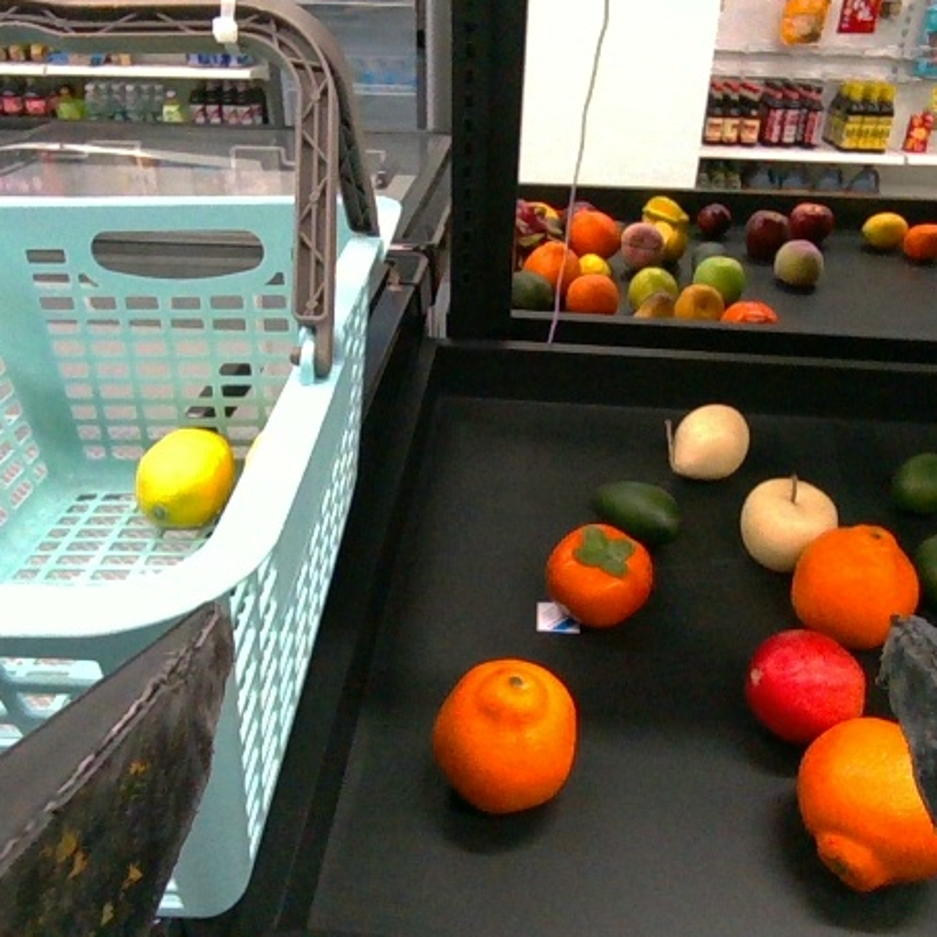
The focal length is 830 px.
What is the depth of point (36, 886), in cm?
6.4
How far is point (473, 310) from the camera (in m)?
1.01
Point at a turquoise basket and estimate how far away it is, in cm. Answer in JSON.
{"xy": [5, 372], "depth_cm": 51.7}
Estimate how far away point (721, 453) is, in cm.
84.1
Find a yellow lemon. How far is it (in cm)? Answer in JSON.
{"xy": [184, 471], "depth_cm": 49.6}
